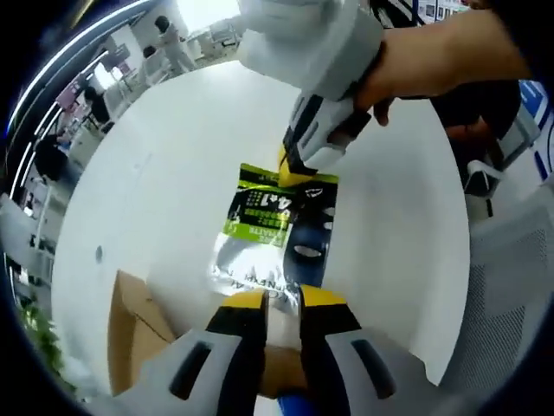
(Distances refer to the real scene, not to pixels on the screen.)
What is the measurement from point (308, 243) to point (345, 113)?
0.412 feet

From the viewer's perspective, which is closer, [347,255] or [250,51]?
[250,51]

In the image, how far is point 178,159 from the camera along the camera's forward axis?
27.1 centimetres

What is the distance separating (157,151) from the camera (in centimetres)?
30.1

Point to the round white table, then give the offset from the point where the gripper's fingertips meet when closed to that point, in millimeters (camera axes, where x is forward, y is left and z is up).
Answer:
(173,173), offset (134, 178, 104)

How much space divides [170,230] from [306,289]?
0.201 meters

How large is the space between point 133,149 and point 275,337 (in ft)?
1.651

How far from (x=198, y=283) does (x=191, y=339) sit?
0.143 metres

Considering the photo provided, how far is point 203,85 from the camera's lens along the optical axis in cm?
40.9

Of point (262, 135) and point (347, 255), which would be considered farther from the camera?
point (262, 135)

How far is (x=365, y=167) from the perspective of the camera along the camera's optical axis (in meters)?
0.211

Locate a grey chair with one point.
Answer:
[511,286]

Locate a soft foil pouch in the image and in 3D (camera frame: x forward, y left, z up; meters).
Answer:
(270, 227), at (0.194, 0.014, -0.022)

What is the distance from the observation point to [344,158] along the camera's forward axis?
222mm

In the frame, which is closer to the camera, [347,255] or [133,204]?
[347,255]

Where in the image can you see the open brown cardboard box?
(130, 325)

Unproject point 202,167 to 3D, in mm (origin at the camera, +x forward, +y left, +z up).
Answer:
(252, 123, 58)

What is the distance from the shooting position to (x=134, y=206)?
246 mm

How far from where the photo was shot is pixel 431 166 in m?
0.197

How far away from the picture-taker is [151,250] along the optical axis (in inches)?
8.06

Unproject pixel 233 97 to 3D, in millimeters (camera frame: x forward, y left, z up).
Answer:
(334, 109, 235)
